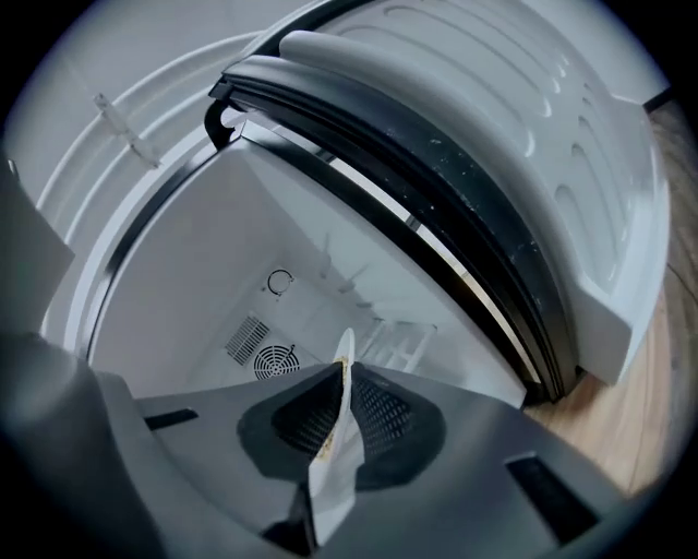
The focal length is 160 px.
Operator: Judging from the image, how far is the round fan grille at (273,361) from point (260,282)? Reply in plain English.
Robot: The distance separating the round fan grille at (273,361) and point (260,282) is roughly 144 mm.
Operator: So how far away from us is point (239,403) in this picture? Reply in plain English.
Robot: Measured from the camera, point (239,403) is 50 mm away.
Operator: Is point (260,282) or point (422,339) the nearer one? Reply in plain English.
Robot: Of point (260,282) and point (422,339), nearest the camera position is point (422,339).
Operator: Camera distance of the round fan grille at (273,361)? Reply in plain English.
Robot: In camera coordinates, the round fan grille at (273,361) has a depth of 259 mm.
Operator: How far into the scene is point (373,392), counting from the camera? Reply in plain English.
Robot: From the viewpoint of this photo, point (373,392) is 78 mm away.
